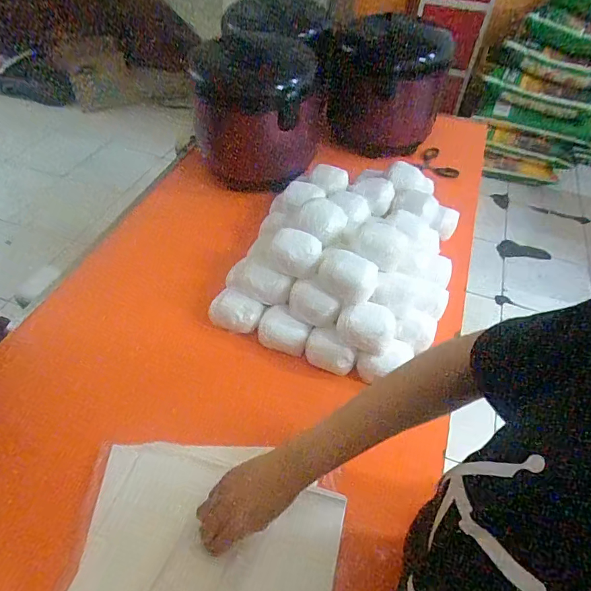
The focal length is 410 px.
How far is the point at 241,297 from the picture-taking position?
0.61 metres

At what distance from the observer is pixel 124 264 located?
763mm

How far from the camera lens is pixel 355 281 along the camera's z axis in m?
0.57

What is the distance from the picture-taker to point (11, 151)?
25.04 inches

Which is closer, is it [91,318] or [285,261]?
[285,261]

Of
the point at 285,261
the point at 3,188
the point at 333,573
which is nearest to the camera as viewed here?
the point at 333,573

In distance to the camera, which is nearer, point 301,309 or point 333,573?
point 333,573

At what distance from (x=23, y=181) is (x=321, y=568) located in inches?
27.54

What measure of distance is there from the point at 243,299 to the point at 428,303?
275mm

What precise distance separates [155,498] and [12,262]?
1.489 feet

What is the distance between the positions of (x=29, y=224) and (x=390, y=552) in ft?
2.31

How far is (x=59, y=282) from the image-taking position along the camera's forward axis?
719 mm

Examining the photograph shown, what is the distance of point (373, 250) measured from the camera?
59.2 centimetres

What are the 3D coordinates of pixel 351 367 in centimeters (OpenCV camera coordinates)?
(7.8, 10.0, 57.9)

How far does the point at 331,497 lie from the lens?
1.611 ft

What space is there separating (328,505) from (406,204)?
0.49 metres

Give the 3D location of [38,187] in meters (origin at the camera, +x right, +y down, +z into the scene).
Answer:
(-0.415, -0.174, 0.667)

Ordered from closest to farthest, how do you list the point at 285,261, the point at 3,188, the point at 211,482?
the point at 211,482 → the point at 285,261 → the point at 3,188

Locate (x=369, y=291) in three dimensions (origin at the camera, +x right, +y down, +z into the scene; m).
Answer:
(0.103, -0.006, 0.578)

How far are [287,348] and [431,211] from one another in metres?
0.36

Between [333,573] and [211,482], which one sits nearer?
[333,573]

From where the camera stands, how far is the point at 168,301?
31.68 inches

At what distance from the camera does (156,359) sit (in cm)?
78.7
